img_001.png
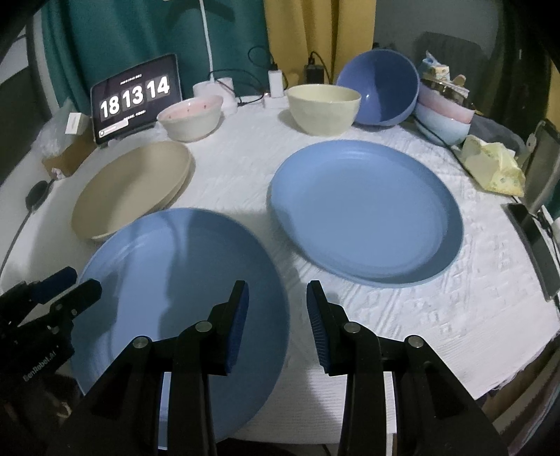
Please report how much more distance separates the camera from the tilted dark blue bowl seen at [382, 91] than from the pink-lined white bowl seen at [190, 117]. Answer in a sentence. The difference in camera distance, the tilted dark blue bowl seen at [382, 91] minus the pink-lined white bowl seen at [190, 117], is 0.057 metres.
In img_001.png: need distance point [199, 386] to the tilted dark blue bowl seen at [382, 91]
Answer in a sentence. The distance separating point [199, 386] and the tilted dark blue bowl seen at [382, 91] is roughly 0.492 metres.
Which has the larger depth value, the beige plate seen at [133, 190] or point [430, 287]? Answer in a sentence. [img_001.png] Between the beige plate seen at [133, 190] and point [430, 287], the more distant from the lens is the beige plate seen at [133, 190].
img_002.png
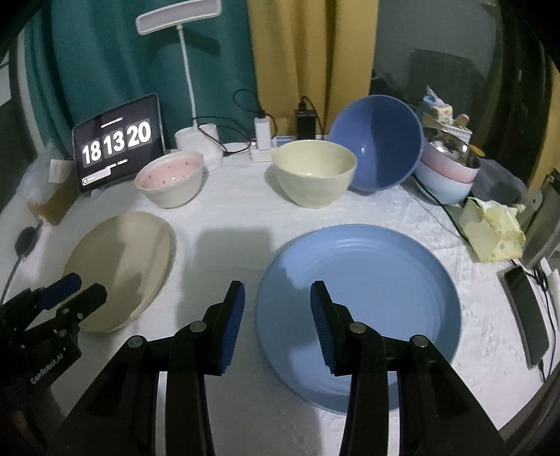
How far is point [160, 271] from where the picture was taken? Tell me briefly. The range from the camera to point [160, 271] is 0.220 metres.
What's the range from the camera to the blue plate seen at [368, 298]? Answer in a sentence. The blue plate seen at [368, 298] sits 0.196 metres from the camera.
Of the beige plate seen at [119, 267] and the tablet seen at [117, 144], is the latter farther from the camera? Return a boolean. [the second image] True
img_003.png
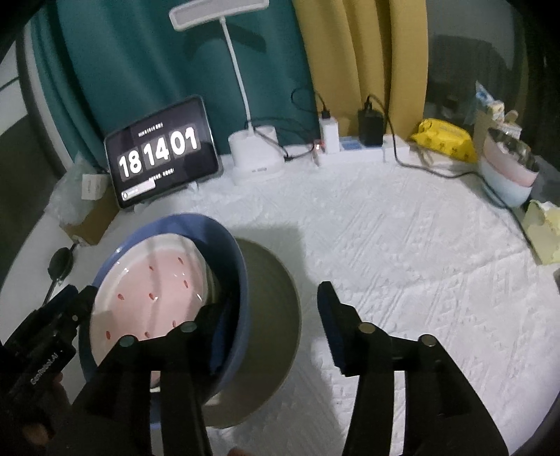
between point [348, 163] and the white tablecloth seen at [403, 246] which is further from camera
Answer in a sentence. Out of point [348, 163] and the white tablecloth seen at [403, 246], the one further from the camera is point [348, 163].
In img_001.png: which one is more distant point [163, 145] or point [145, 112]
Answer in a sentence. Depth comparison of point [163, 145] and point [145, 112]: the farther is point [145, 112].
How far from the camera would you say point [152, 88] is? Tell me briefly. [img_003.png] Point [152, 88] sits 0.350 metres from the camera.
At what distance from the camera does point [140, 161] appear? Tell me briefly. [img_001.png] Point [140, 161] sits 0.284 metres from the camera.
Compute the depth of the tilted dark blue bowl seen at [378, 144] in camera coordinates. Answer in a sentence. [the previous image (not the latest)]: The tilted dark blue bowl seen at [378, 144] lies at roughly 0.350 metres from the camera.
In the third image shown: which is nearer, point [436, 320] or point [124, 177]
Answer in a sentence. Comparing point [436, 320] and point [124, 177], the smaller distance from the camera belongs to point [436, 320].
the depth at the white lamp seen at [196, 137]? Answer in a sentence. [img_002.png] The picture puts the white lamp seen at [196, 137] at a depth of 0.382 metres.
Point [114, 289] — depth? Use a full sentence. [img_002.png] The distance between the camera and point [114, 289] comes out to 0.209 metres.
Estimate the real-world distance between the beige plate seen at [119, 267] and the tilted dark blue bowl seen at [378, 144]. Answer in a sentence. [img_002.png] The estimated distance from the tilted dark blue bowl seen at [378, 144] to the beige plate seen at [119, 267] is 0.469 metres.
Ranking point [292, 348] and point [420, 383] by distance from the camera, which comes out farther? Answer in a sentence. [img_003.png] Comparing point [292, 348] with point [420, 383], the object at greater depth is point [292, 348].
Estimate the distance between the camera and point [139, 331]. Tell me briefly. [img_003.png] The distance between the lens and point [139, 331] is 0.148 metres.
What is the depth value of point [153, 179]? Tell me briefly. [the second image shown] Measured from the camera, point [153, 179] is 0.331 metres away.
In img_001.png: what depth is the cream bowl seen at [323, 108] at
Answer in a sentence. The z-distance from the camera to the cream bowl seen at [323, 108] is 0.255 metres.
